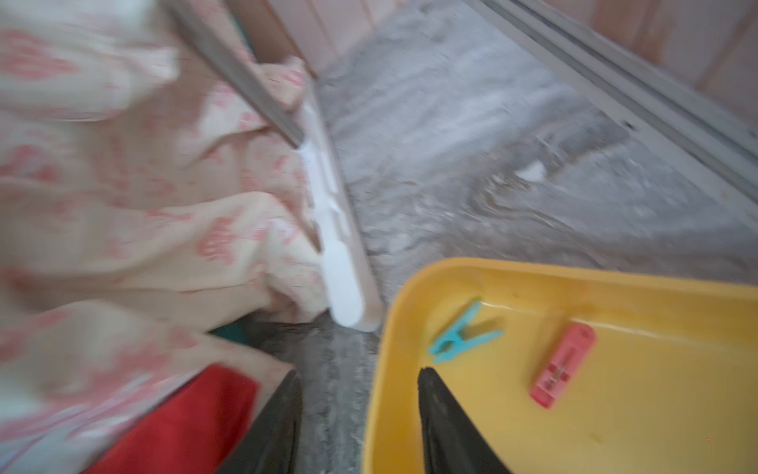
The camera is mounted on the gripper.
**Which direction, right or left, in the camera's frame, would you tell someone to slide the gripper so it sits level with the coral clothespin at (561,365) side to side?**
right

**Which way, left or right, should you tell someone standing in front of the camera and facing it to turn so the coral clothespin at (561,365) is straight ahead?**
left

